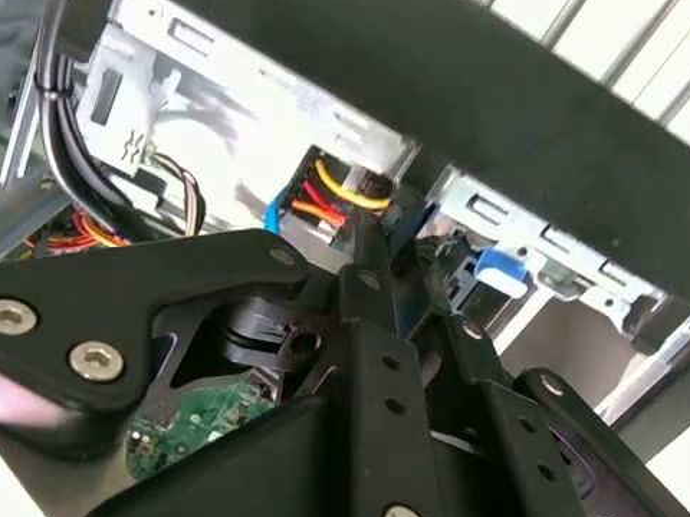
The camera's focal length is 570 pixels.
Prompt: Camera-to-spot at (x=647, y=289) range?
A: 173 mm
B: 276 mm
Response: A

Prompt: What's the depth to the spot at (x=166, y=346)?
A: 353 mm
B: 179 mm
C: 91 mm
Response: C

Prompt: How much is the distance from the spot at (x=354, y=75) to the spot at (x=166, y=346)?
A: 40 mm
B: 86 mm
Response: B

